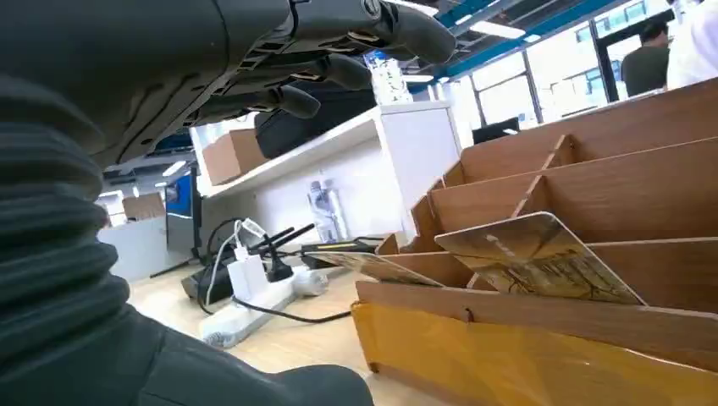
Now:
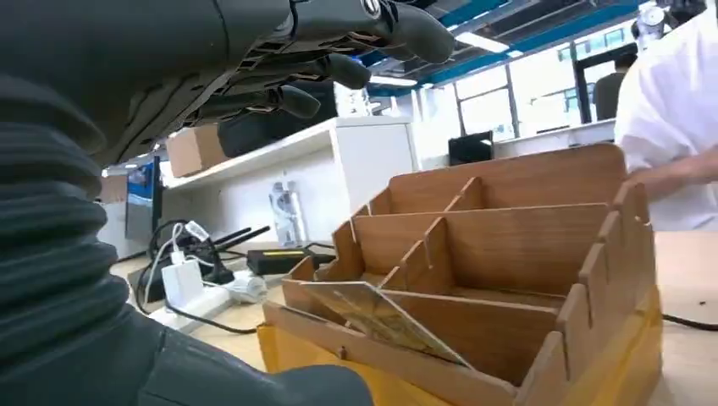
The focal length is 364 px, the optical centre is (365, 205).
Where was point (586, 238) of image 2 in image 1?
out of view
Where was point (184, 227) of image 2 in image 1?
[241, 224]
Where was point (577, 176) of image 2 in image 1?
[696, 116]
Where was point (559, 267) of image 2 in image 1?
[694, 210]
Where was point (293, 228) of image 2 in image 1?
[334, 227]
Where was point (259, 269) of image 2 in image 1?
[316, 262]
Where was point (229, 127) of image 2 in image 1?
[269, 127]
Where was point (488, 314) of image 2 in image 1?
[644, 254]
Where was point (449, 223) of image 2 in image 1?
[549, 181]
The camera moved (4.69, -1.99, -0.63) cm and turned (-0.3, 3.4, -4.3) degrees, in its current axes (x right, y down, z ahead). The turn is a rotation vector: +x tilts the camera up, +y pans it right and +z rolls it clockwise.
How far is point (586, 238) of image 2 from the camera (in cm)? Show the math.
Match in image 1: out of view, so can't triangulate
Depth: about 17.7 cm
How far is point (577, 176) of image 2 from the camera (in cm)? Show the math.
Match in image 1: (696, 116)
Lens distortion: small
Without the rotation = (696, 116) rotated by (0.3, -3.4, 4.3) degrees = (664, 142)
Parallax in x = 664 - 577 = 87 px
Pixels from centre = 664 - 365 = 299 px
Depth = (focal length * move right - pixels from centre * move ahead) / parallax = (364 * 4.69 - 299 * (-0.63)) / 87 = (1707.16 - (-188.37)) / 87 = 1895.53 / 87 = 21.8 cm
